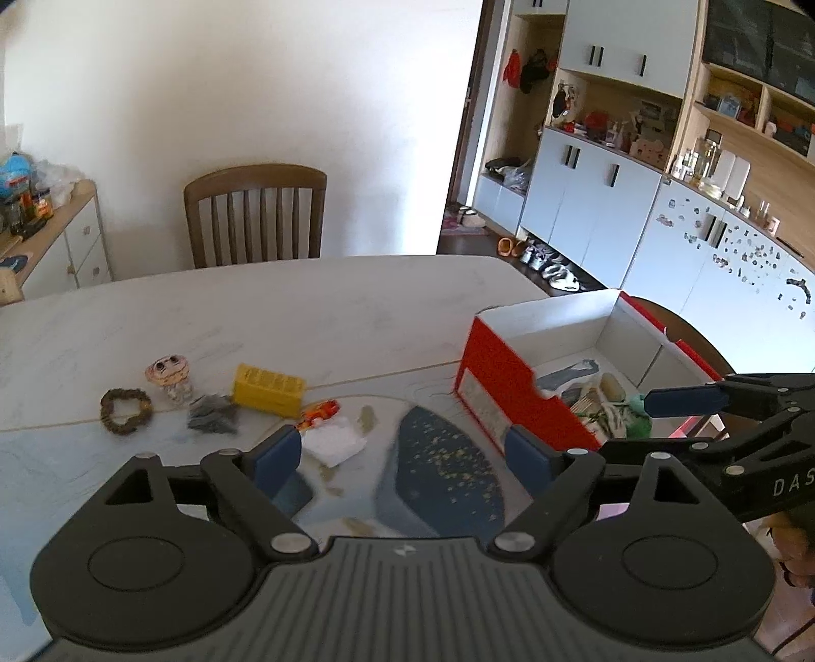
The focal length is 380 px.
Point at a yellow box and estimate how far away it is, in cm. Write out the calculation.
Pixel: (278, 394)
Edges: (263, 411), (273, 372)
Size in pixels = sqrt((273 - 263)**2 + (411 - 372)**2) = 40 px
True size ~ 4.0 cm
Distance = focal length * true size / size in pixels = 380 * 4.0 / 40 = 38.0 cm
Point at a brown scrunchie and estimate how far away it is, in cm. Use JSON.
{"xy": [126, 428], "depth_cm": 30.8}
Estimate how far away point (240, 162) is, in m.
1.036
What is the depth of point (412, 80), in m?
1.080
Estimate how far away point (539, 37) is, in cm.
227.3
